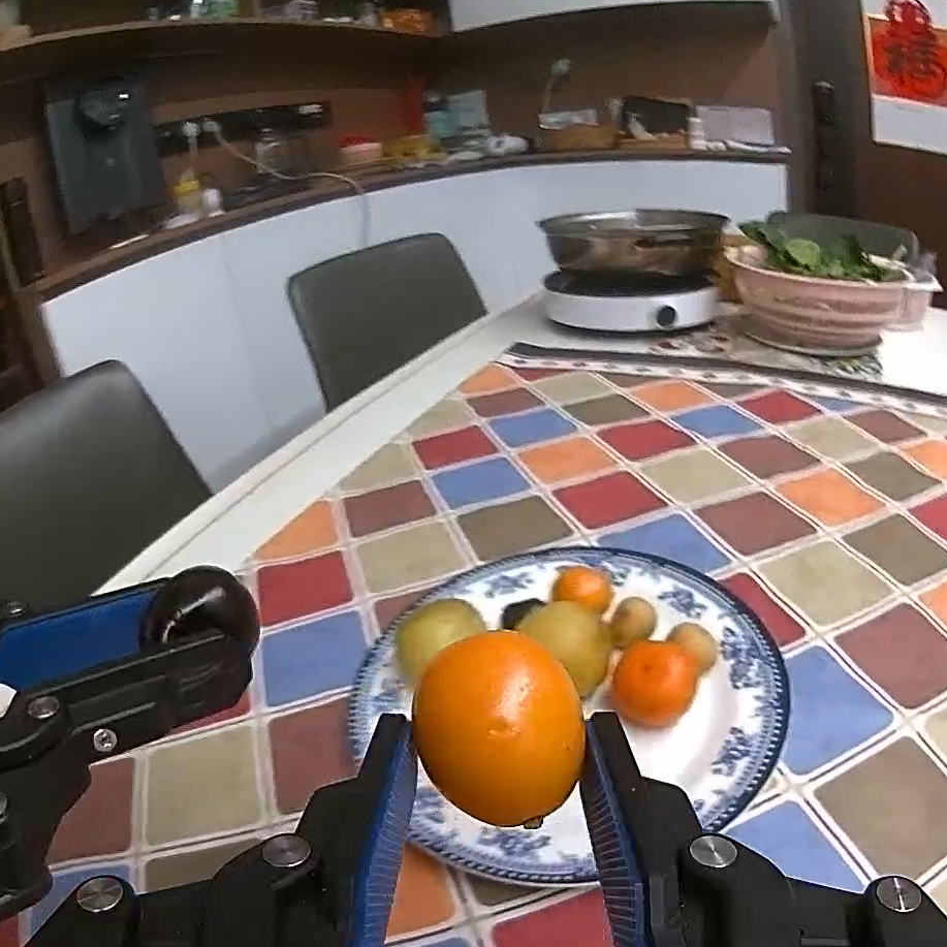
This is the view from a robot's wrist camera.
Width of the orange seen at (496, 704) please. around 30mm
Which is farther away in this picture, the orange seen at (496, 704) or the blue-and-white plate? the blue-and-white plate
